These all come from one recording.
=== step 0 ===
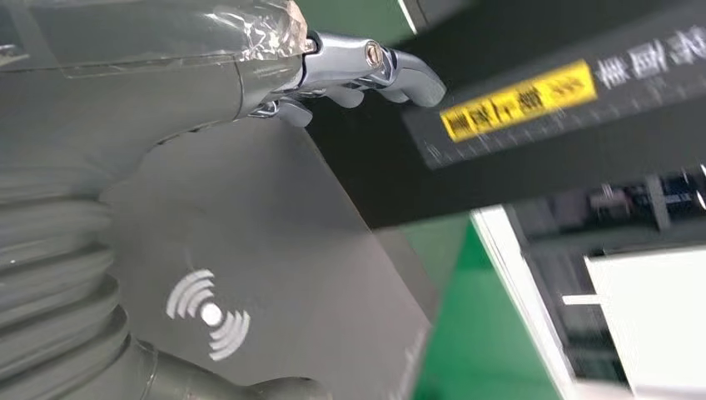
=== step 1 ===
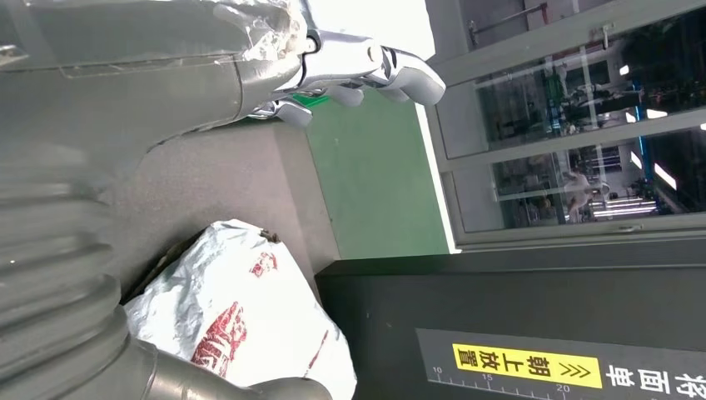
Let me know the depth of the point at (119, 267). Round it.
around 20 cm
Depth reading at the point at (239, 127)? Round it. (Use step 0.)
around 27 cm
